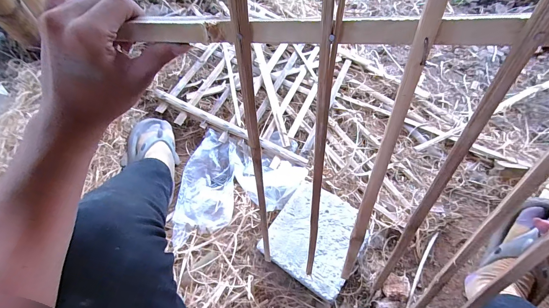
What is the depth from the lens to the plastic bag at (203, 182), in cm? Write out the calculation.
Opposite edges: (209, 129), (180, 247)
Actual size across the view ≈ 33.2 cm
Size in pixels = √((209 - 180)² + (247 - 129)²) = 122 px
Focal length ≈ 270 px
Depth = focal length × actual size / size in pixels = 270 × 33.2 / 122 = 73.5 cm
